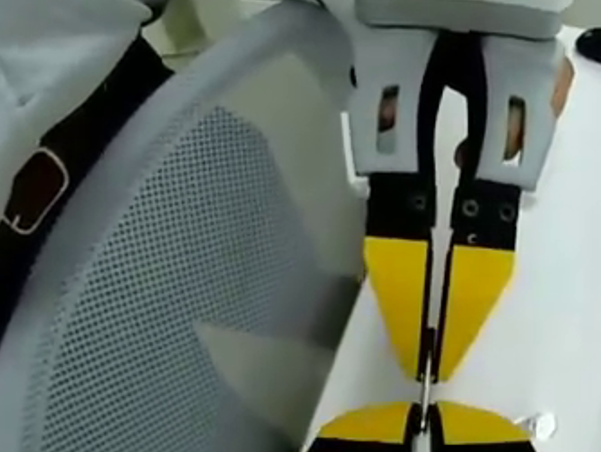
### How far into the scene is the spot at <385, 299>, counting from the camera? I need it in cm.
11.8

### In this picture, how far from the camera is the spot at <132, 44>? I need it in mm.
196

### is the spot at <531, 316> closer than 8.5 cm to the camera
No

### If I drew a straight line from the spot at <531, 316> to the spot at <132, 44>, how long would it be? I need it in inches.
11.8

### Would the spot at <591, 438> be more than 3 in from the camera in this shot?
Yes

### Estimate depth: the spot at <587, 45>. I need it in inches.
12.3

